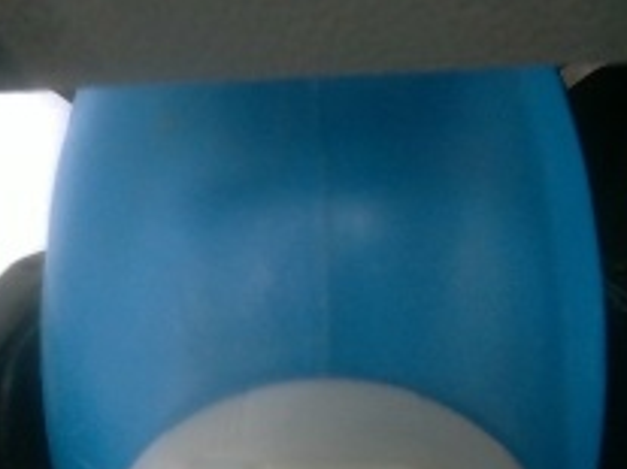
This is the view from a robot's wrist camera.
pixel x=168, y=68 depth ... 2.4in
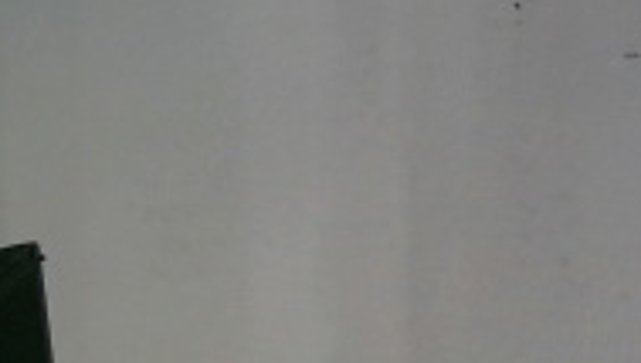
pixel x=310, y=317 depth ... 9.9in
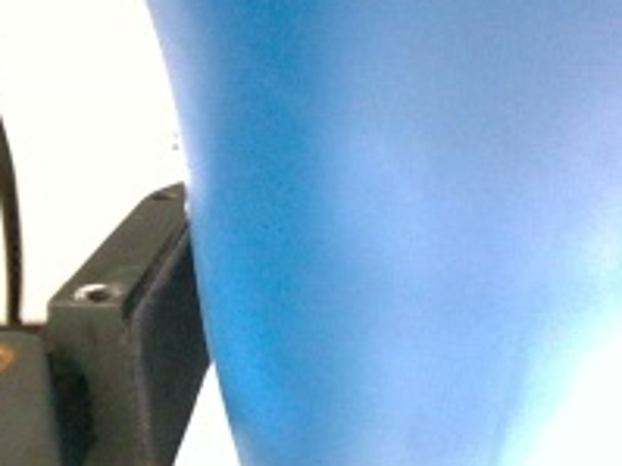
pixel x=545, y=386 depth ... 2.9in
